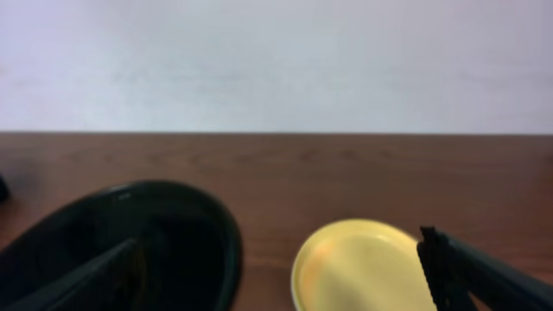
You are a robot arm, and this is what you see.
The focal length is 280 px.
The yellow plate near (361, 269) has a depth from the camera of 37 cm.
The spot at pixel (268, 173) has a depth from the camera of 55 cm.
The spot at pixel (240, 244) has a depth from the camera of 43 cm.
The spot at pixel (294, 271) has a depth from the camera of 36 cm.
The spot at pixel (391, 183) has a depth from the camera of 51 cm.
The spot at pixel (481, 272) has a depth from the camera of 7 cm.
